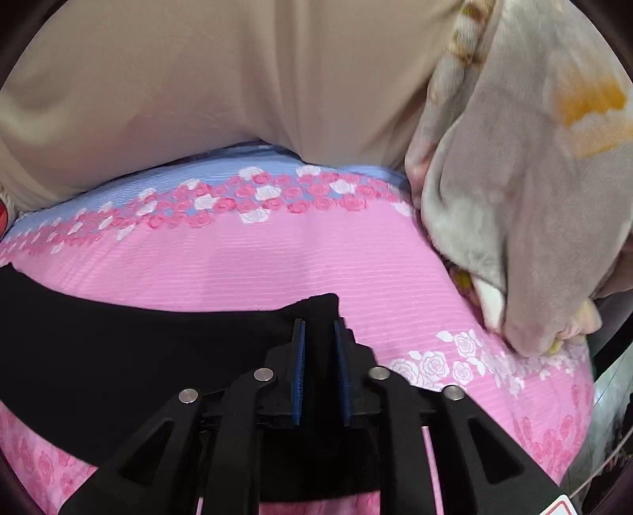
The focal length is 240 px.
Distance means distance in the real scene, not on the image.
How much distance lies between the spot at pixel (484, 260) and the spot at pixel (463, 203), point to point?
7.3 cm.
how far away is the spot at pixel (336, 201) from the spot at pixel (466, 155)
17.9 cm.
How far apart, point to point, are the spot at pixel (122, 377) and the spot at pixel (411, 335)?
23.4 cm.
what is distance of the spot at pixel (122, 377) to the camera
12.5 cm.
